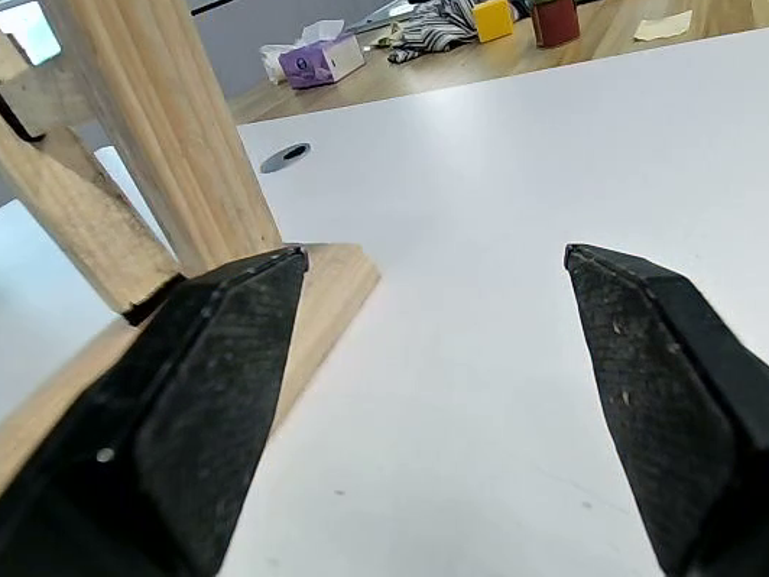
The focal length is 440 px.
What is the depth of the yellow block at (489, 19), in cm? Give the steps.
Actual span: about 5.2 cm
Edges: (476, 24), (511, 13)
Span in the image = sqrt((511 - 476)^2 + (24 - 13)^2) = 37 px
Distance from the camera = focal length * actual span / span in the image = 440 * 5.2 / 37 = 61.8 cm
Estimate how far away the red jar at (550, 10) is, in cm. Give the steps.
Actual span: about 4.8 cm
Edges: (532, 14), (575, 6)
Span in the image = sqrt((575 - 532)^2 + (14 - 6)^2) = 44 px
Distance from the camera = focal length * actual span / span in the image = 440 * 4.8 / 44 = 48.0 cm
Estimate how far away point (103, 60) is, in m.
0.144
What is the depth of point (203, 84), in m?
0.171
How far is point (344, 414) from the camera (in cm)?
18.1
